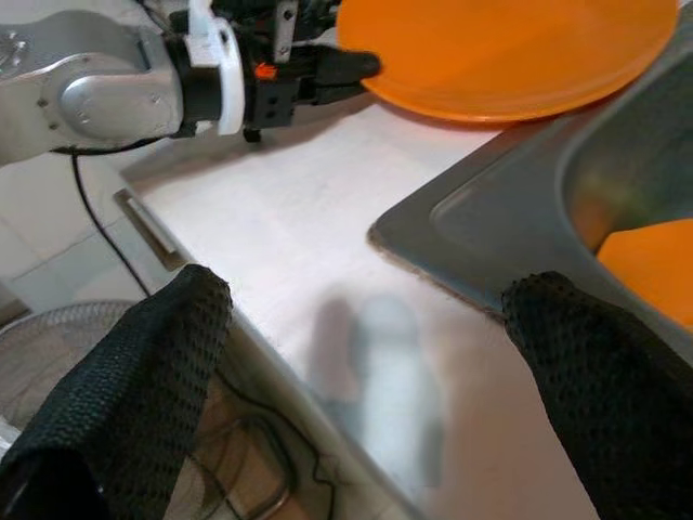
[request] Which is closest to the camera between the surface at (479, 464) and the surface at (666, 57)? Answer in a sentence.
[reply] Pretty sure it's the surface at (479, 464).
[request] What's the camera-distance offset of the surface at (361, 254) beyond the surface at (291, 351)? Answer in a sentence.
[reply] The surface at (361, 254) is farther by 3.0cm.
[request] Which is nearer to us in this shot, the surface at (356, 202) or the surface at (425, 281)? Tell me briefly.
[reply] Should be the surface at (425, 281).
